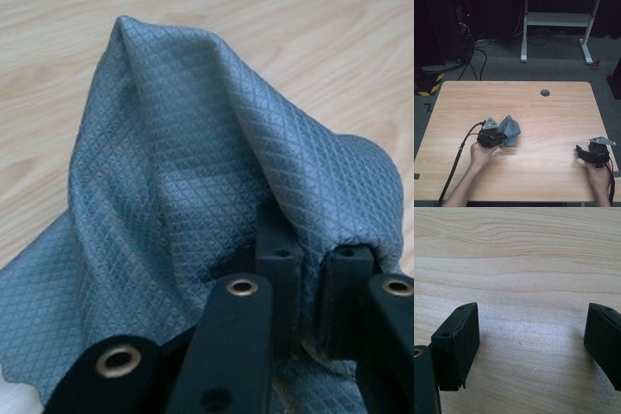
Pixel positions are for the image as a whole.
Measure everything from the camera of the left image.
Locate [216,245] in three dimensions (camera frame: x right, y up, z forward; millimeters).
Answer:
(3, -10, 98)

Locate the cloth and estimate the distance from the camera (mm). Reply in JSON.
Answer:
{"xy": [197, 163], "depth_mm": 101}

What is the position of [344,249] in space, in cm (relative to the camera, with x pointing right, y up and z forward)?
(2.9, -0.9, 7.7)

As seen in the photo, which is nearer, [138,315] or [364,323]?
[364,323]

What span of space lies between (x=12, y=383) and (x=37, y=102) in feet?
0.498

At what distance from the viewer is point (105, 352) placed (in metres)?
0.061

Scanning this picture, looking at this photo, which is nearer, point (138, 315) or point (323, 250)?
point (323, 250)

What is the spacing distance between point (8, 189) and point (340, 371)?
165mm

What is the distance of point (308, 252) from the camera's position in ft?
0.262

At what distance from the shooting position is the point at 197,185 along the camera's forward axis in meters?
0.100

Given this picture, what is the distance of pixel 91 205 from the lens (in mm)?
134

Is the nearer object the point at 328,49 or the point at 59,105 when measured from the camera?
the point at 59,105

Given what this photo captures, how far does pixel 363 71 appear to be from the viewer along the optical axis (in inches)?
10.23

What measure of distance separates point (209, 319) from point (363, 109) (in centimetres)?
21.6

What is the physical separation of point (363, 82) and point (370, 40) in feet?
0.202

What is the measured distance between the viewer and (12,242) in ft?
0.553

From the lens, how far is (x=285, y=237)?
0.270 feet

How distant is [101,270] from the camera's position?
124 millimetres
